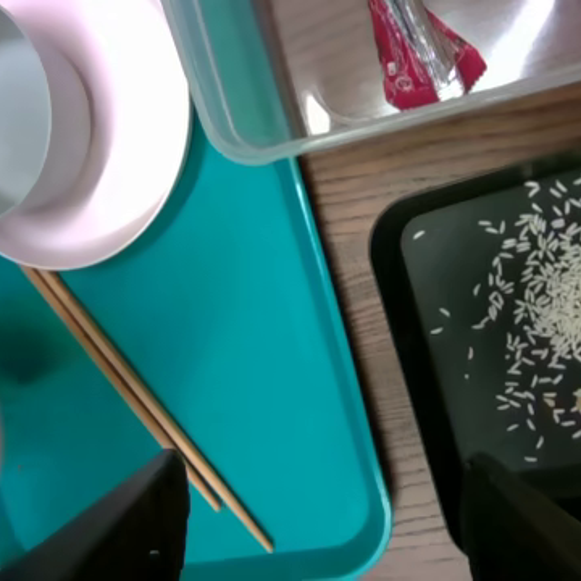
Q: lateral offset of the teal tray @ (x=280, y=355) from the end effector's fingertips. Answer in inches.
1.0 inches to the left
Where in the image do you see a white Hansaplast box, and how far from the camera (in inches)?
No white Hansaplast box in view
How far ahead of the fingertips is the foil wrapper, measured along the gripper's pointing direction in inches?
About 7.4 inches
How far does the hand have to reach forward to get level with the black tray @ (x=459, y=372) in inches?
About 6.6 inches
